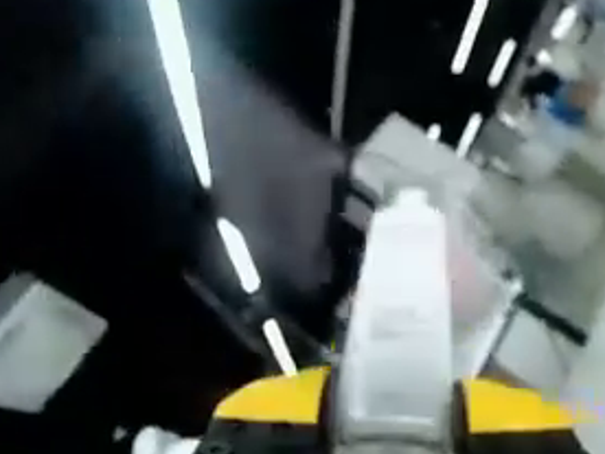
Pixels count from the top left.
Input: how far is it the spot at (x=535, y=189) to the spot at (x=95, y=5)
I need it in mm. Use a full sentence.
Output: Measured point to point, the spot at (x=535, y=189) and the spot at (x=95, y=5) are 3290 millimetres apart.
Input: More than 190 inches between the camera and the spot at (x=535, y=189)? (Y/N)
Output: N
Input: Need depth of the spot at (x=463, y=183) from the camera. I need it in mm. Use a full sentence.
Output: The spot at (x=463, y=183) sits 4347 millimetres from the camera.
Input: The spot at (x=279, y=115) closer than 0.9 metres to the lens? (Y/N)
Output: Y
